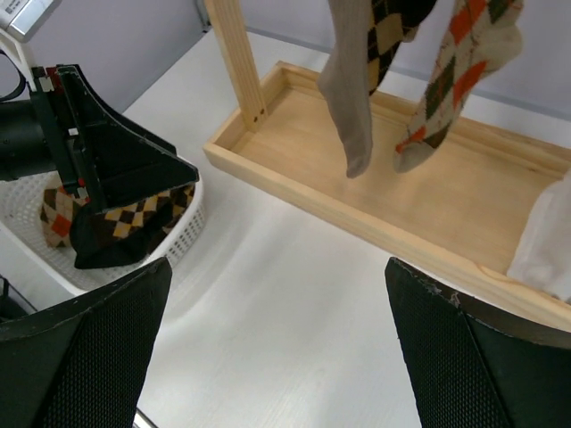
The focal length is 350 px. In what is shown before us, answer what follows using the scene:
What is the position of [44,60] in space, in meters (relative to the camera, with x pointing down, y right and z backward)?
(-0.293, -0.450, -0.644)

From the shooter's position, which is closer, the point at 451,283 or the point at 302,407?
the point at 302,407

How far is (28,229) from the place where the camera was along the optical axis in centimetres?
57.5

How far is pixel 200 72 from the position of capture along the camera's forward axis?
767mm

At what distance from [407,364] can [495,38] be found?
0.954 feet

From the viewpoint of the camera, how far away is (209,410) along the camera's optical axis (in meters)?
0.433

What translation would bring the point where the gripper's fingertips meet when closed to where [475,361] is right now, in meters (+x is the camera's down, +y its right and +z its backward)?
(0.014, 0.049, 0.068)

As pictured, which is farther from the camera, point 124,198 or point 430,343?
point 124,198

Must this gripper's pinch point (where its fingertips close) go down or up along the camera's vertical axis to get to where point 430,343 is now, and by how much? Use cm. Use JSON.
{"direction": "down", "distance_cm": 1.9}

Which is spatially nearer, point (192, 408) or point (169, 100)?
point (192, 408)

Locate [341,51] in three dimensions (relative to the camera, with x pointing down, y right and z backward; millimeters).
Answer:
(-154, 52, -322)

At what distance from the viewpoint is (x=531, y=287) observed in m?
0.398

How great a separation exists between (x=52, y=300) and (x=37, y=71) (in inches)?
17.13

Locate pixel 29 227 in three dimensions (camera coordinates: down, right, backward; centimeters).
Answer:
(1.8, -43.0, -58.1)

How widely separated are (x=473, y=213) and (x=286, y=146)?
1.038ft

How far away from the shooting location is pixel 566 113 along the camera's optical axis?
1.899ft

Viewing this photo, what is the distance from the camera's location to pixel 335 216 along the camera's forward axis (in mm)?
507

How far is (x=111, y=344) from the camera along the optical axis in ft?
0.320

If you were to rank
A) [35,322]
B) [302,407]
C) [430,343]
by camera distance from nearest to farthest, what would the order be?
[35,322], [430,343], [302,407]

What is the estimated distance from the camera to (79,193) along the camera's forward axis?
0.269m

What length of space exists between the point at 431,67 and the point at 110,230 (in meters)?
0.635

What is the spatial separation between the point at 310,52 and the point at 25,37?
0.607m

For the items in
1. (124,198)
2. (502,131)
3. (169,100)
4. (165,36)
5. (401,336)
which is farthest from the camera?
(165,36)

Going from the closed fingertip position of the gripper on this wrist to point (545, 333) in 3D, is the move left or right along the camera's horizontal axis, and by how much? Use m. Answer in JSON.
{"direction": "right", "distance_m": 0.060}

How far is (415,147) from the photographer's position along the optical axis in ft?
1.219

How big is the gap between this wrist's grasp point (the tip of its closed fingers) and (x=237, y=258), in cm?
39.0

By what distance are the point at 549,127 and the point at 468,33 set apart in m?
0.400
